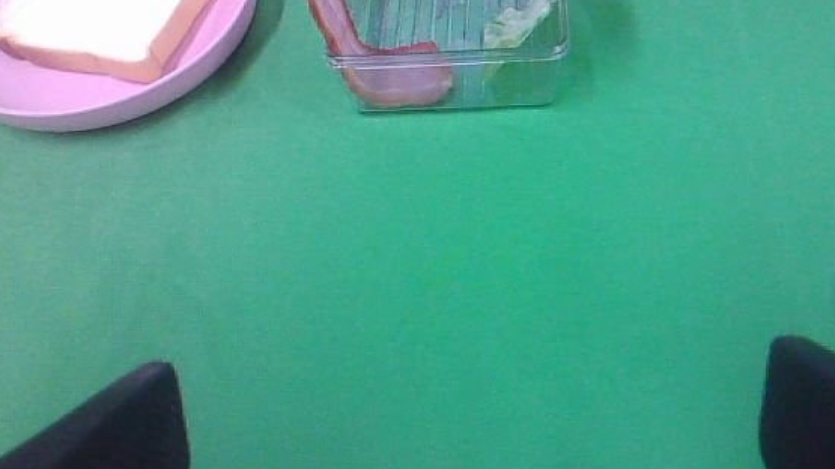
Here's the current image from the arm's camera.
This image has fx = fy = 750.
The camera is 32.8 centimeters above the table.
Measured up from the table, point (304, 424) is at 0.0 centimeters.
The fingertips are 21.2 centimeters off the table.
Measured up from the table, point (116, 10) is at 2.7 centimeters.
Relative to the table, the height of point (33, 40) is 2.7 centimeters.
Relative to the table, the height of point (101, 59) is 2.3 centimeters.
